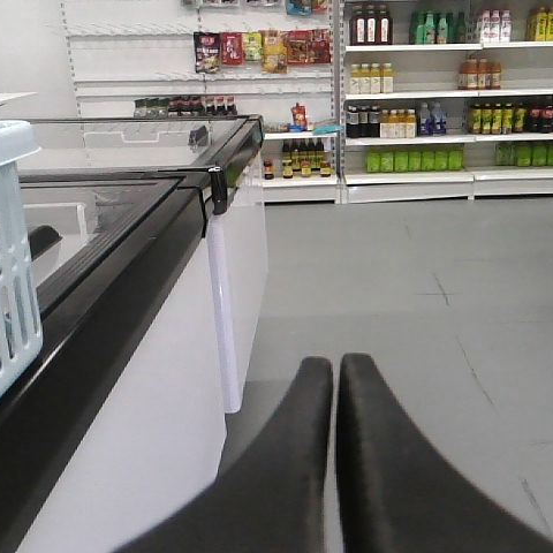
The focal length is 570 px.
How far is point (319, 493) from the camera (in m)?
0.069
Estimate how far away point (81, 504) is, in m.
0.450
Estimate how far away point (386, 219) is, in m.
3.644
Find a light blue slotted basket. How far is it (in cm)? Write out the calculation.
Position in the image: (6, 265)
Opposite edges: (13, 120), (13, 383)
Apparent span = 383 − 120 = 263 px
Actual span ≈ 15.7 cm
Depth = focal length × actual span / apparent span = 570 × 15.7 / 263 = 34.0 cm
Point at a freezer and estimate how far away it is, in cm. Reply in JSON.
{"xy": [112, 248], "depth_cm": 63.3}
